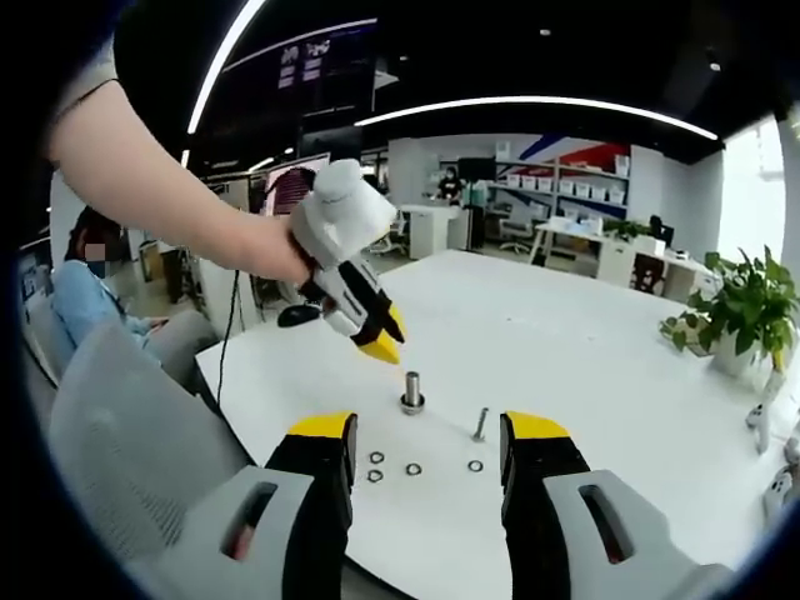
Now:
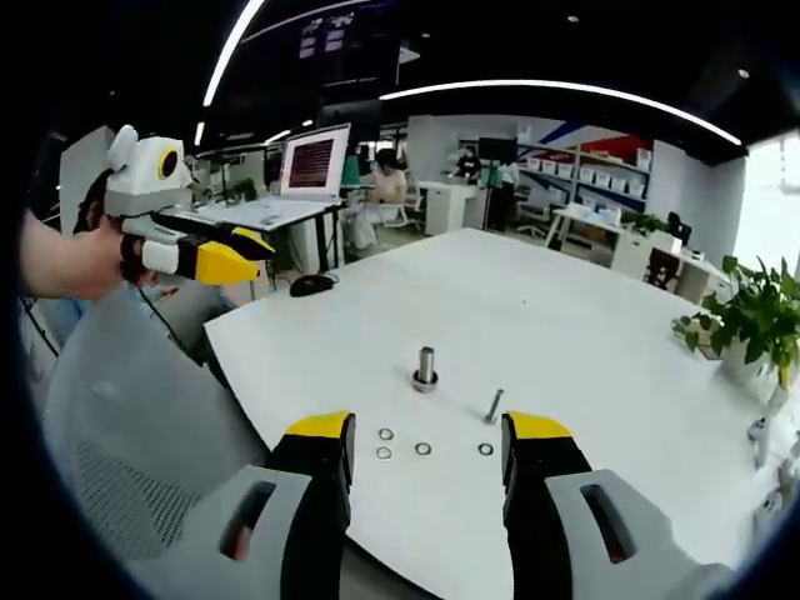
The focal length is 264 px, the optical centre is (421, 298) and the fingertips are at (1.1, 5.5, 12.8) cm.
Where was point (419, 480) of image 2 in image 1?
[411, 500]
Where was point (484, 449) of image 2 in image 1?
[474, 466]
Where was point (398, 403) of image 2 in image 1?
[387, 426]
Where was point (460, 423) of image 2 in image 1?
[449, 442]
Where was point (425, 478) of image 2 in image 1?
[417, 497]
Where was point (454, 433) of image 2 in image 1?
[443, 452]
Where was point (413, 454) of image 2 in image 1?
[404, 475]
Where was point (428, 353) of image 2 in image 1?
[413, 377]
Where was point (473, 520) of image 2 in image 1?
[466, 535]
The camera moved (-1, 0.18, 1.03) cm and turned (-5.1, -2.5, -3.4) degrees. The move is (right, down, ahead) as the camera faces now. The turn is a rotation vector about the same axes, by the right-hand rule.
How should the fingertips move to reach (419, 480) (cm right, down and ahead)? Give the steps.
Same point in image 1: (411, 500)
Lens distortion: too large to triangulate
Estimated depth ≈ 23.7 cm
Right of the camera ≈ -0.3 cm
Down from the camera ≈ 19.8 cm
Offset = (right, down, depth) − fingertips = (-0.3, 19.8, 23.7) − (1.1, 5.5, 12.8) = (-1.4, 14.3, 10.9) cm
Between the fingers? no
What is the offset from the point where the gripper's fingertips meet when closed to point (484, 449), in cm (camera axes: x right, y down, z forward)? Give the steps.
Same point in image 1: (474, 466)
Lens distortion: too large to triangulate
Estimated depth ≈ 27.5 cm
Right of the camera ≈ 7.6 cm
Down from the camera ≈ 18.4 cm
Offset = (right, down, depth) − fingertips = (7.6, 18.4, 27.5) − (1.1, 5.5, 12.8) = (6.5, 12.9, 14.7) cm
Between the fingers? no
